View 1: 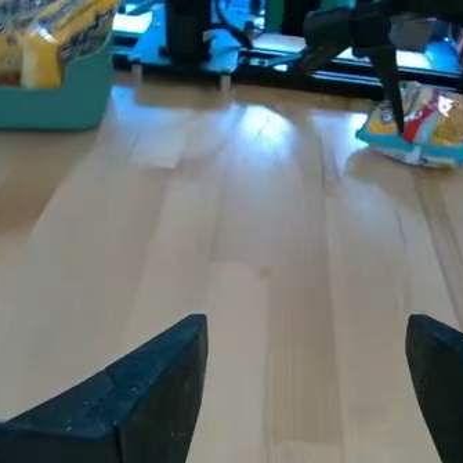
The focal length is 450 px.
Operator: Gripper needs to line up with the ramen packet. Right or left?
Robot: right
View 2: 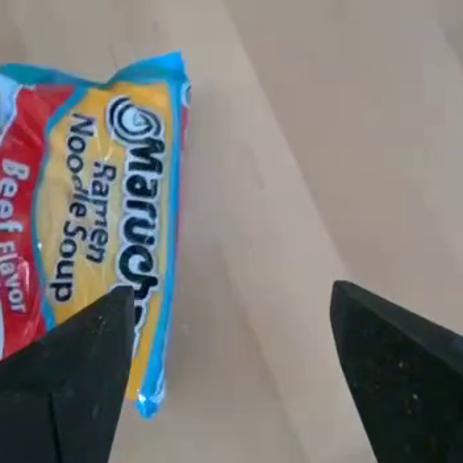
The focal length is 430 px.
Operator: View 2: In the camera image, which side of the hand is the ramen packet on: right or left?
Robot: left
